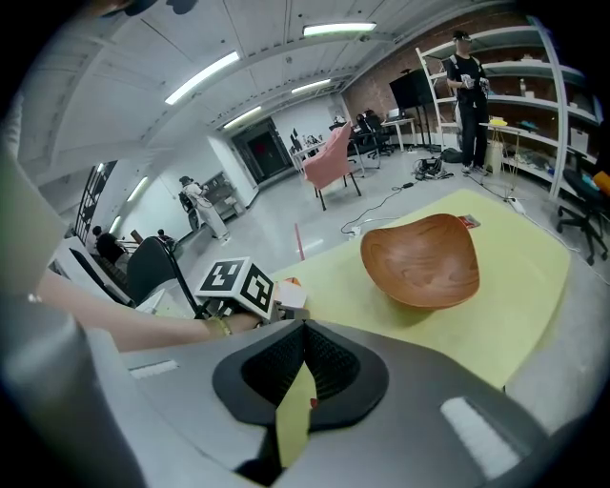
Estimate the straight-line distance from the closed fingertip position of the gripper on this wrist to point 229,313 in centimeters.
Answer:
10.9

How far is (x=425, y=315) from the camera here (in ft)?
0.696

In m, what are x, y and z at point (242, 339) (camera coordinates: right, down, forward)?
(-0.042, 0.061, 0.083)

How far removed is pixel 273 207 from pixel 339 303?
2787 millimetres

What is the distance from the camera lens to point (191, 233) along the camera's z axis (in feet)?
13.033

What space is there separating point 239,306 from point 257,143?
236.04 inches

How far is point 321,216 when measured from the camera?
1.636m

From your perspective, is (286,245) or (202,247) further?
(202,247)

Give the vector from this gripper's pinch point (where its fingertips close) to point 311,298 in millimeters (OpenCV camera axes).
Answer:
(22, 73, 249)

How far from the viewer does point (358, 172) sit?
2.453 m

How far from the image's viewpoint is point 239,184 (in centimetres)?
388.4

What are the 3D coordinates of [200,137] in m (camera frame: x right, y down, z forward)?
(-2.720, -2.901, 2.696)

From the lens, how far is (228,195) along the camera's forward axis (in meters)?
3.473

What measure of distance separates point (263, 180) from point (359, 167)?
3.774 metres

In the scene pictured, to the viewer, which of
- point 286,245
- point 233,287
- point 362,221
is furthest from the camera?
point 286,245

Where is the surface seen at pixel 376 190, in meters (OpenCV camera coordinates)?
(0.877, -0.734, 1.616)

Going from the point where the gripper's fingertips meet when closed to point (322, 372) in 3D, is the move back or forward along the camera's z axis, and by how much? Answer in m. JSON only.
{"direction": "back", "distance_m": 0.022}

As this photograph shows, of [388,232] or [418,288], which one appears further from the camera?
[388,232]

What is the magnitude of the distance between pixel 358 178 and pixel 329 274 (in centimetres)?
230.6

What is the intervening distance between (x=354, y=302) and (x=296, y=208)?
2.066 m

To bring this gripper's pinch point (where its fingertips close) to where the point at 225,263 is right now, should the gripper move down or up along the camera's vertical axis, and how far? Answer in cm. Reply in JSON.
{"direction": "up", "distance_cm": 3.3}

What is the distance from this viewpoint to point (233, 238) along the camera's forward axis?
2.438 metres

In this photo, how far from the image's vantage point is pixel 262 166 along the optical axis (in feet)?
15.985

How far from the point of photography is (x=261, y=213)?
288.9 cm

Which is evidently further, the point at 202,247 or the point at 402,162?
the point at 202,247

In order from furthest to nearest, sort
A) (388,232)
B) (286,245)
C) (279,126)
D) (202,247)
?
1. (279,126)
2. (202,247)
3. (286,245)
4. (388,232)

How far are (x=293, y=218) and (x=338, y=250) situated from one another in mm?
1581
